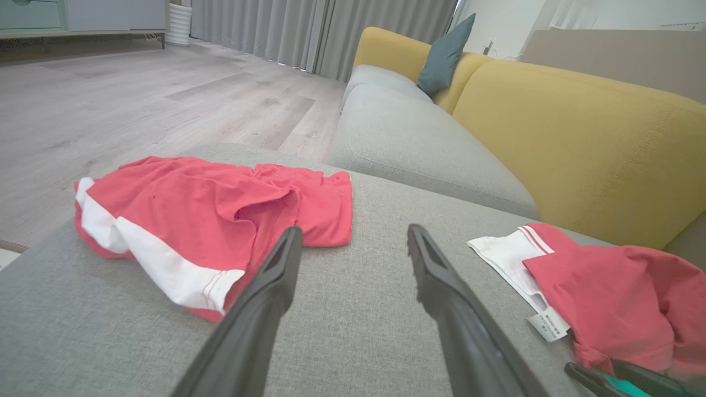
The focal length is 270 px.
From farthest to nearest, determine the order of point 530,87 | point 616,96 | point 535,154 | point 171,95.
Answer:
point 171,95
point 530,87
point 535,154
point 616,96

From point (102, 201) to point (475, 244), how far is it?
1.267ft

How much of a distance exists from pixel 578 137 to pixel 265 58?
3.60m

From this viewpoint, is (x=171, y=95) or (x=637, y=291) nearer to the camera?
(x=637, y=291)

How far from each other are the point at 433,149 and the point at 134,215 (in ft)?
2.17

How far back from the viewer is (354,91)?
1349 mm

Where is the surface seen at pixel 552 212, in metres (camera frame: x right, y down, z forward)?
(0.528, 0.004, 0.700)

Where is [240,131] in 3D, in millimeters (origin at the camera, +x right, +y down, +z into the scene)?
(-565, -398, 1350)

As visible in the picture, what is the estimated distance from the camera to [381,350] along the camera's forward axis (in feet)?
0.66

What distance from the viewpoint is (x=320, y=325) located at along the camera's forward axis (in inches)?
8.03

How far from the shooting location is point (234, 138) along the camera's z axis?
1264mm

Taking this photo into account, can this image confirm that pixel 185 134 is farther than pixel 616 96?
Yes

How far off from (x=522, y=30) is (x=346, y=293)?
2085 mm

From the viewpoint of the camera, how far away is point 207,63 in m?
2.33

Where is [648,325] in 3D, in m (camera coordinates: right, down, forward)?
(0.283, 0.111, 0.239)

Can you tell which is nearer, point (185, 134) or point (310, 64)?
point (185, 134)

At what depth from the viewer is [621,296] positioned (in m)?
0.25

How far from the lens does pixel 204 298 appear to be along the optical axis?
7.06 inches

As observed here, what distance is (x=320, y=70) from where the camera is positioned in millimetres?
3414

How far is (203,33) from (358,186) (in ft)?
13.11

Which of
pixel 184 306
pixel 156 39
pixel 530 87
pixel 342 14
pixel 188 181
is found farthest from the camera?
pixel 342 14

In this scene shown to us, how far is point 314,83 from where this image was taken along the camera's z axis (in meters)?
2.86
